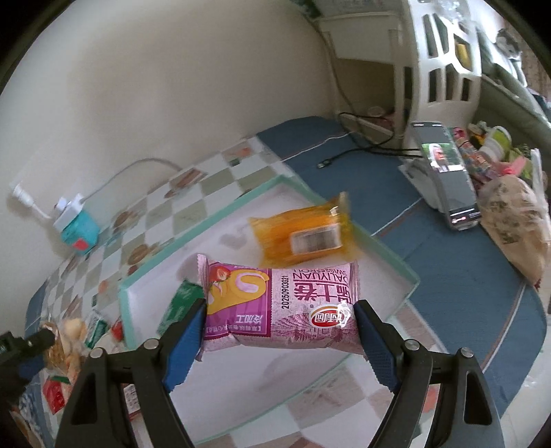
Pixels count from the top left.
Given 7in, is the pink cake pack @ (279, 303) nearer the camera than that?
yes
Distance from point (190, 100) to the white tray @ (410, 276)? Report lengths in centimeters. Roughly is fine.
50cm
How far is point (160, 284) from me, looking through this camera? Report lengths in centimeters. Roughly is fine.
26cm
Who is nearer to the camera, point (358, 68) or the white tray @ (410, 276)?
the white tray @ (410, 276)
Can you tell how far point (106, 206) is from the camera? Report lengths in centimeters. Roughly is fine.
40cm
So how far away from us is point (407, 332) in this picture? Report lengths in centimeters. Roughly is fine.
17cm
